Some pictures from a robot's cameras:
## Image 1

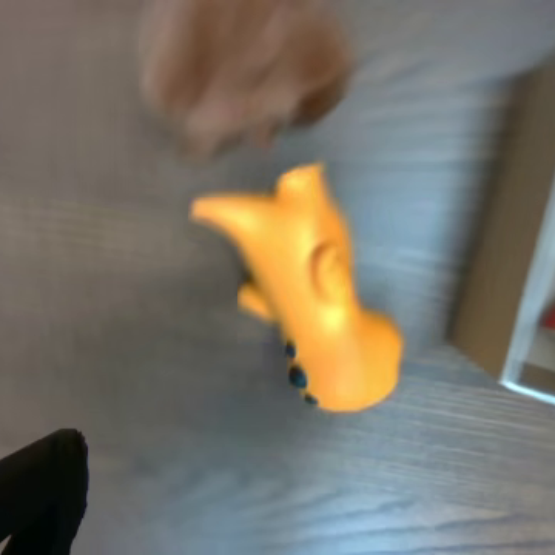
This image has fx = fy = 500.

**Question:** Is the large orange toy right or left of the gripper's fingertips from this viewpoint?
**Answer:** left

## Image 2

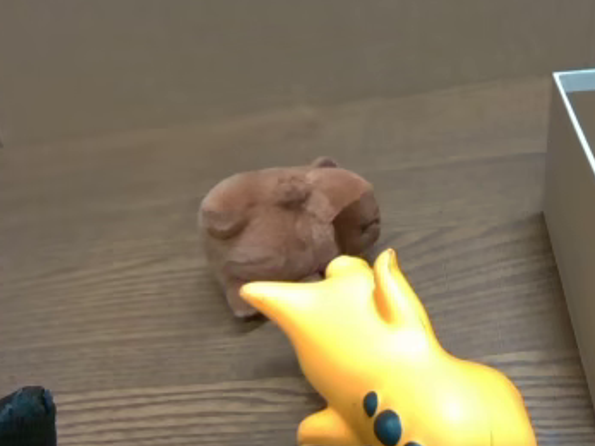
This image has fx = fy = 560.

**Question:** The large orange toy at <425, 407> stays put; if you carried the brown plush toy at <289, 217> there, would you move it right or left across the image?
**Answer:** right

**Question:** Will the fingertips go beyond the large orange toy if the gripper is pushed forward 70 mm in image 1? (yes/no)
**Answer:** no

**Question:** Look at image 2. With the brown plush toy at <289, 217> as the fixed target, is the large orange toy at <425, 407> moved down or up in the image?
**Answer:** up

